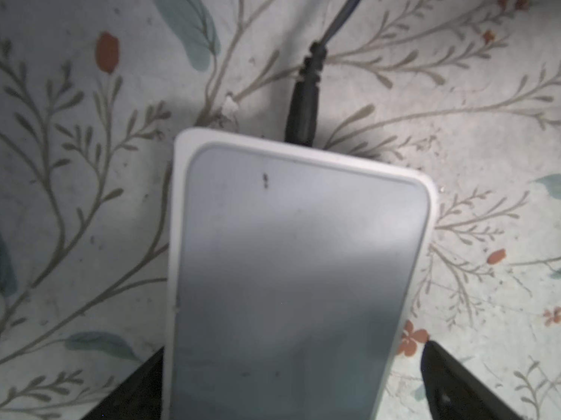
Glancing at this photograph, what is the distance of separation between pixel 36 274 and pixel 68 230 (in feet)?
0.062

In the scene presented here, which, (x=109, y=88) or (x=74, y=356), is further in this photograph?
(x=74, y=356)

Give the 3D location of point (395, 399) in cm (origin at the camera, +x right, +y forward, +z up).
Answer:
(5.3, 11.1, -8.1)

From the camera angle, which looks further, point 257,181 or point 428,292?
point 428,292

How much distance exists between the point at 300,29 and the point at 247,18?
0.050 ft

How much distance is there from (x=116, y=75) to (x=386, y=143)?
8.5cm

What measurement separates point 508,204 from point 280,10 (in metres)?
0.102

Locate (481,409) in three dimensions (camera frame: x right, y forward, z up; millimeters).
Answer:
(52, 61, -48)

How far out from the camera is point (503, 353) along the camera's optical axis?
107 millimetres

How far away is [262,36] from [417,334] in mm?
119

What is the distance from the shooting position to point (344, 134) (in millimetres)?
83

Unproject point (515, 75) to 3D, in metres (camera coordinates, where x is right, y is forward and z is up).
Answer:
(0.079, 0.079, 0.042)

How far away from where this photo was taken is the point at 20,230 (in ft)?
0.285

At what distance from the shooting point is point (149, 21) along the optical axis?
2.92 inches

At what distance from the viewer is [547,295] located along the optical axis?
0.100 meters

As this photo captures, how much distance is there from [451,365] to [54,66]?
0.466ft

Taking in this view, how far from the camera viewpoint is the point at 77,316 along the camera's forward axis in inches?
3.73

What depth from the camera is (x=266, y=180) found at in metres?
0.067

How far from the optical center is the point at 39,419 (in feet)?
0.344

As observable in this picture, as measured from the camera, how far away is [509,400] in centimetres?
11.4

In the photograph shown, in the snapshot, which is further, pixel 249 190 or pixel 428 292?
pixel 428 292
